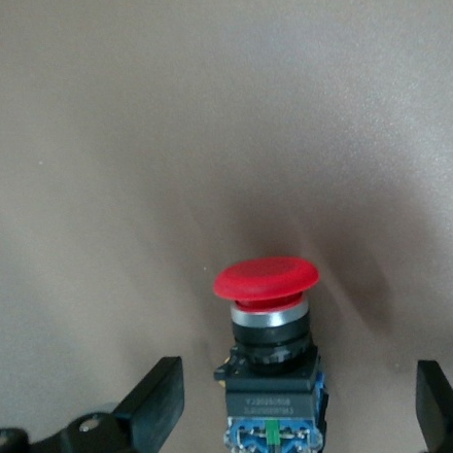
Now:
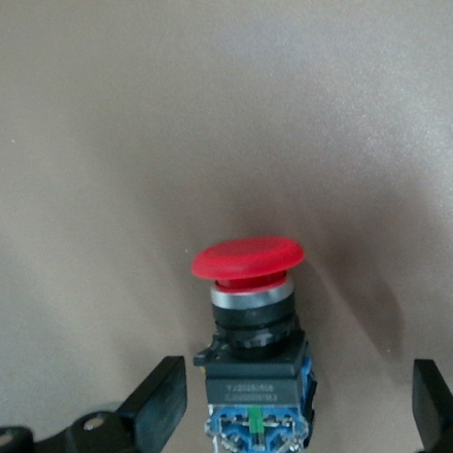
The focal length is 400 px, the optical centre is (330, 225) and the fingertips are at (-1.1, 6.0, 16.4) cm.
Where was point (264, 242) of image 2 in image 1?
[281, 263]
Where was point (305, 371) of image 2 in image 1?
[319, 385]
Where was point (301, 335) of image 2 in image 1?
[314, 350]
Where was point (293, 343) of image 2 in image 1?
[309, 359]
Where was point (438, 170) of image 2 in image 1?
[445, 195]
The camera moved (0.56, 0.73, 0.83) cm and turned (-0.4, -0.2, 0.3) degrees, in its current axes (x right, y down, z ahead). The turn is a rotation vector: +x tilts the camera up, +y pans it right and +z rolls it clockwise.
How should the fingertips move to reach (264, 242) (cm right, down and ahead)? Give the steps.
Match in image 1: (281, 263)
Lens distortion: small
With the camera's turn undone = (281, 263) rotated by (0.4, 0.2, -0.3) degrees = (283, 260)
Shift in x = 283 − 264 = 19 px
Pixels from centre = 283 − 330 = -47 px
Depth = (focal length × move right − pixels from centre × move ahead) / shift = (400 × 0.56 − (-47) × 0.83) / 19 = (224 − (-39.01)) / 19 = 263.01 / 19 = 13.8 cm
Right of the camera = (x − centre x) × depth / focal length = (264 − 330) × 13.8 / 400 = -2.3 cm
Down from the camera = (y − centre y) × depth / focal length = (242 − 225) × 13.8 / 400 = 0.6 cm
Offset = (right, down, depth) − fingertips = (-2.3, 0.6, 13.8) − (-1.1, 6.0, 16.4) = (-1.2, -5.4, -2.6) cm
Between the fingers? no
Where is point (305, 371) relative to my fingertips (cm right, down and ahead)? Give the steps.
Match in image 1: (319, 385)
Lens distortion: small
With the camera's turn undone = (319, 385) rotated by (0.4, 0.2, -0.3) degrees = (321, 382)
Shift in x = 321 − 305 = 16 px
Pixels from centre = 321 − 330 = -9 px
Depth = (focal length × move right − pixels from centre × move ahead) / shift = (400 × 0.56 − (-9) × 0.83) / 16 = (224 − (-7.47)) / 16 = 231.47 / 16 = 14.5 cm
Right of the camera = (x − centre x) × depth / focal length = (305 − 330) × 14.5 / 400 = -0.9 cm
Down from the camera = (y − centre y) × depth / focal length = (371 − 225) × 14.5 / 400 = 5.3 cm
Offset = (right, down, depth) − fingertips = (-0.9, 5.3, 14.5) − (-1.1, 6.0, 16.4) = (0.2, -0.7, -1.9) cm
Between the fingers? yes
